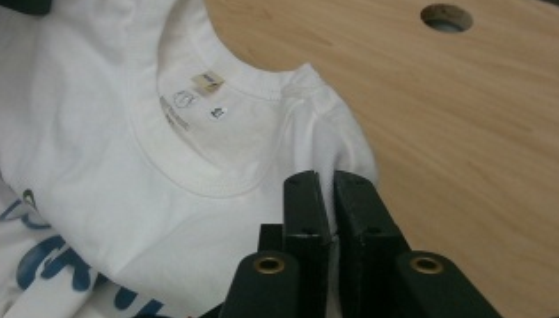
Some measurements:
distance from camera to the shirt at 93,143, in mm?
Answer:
Approximately 196 millimeters.
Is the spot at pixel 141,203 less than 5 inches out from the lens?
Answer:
No.
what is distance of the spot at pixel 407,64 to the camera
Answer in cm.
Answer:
Approximately 33.1 centimeters.
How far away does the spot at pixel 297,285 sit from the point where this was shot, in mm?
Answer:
Approximately 63 millimeters.
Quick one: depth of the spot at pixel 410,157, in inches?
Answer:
Approximately 10.6 inches.
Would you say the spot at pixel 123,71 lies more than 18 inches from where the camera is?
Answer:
No.
